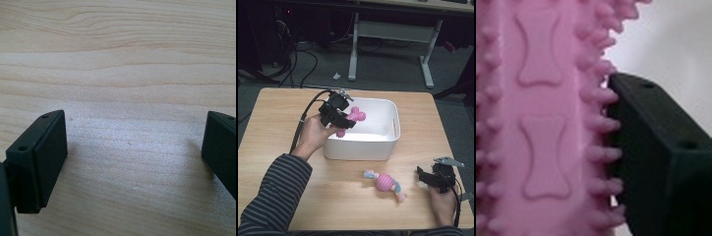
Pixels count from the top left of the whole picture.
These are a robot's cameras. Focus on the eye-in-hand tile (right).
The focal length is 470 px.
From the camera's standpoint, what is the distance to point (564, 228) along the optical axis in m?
0.07

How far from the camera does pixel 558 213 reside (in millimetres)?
74

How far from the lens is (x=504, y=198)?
0.07 m

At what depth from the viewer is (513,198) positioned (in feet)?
0.24

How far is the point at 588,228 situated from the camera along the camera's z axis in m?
0.07
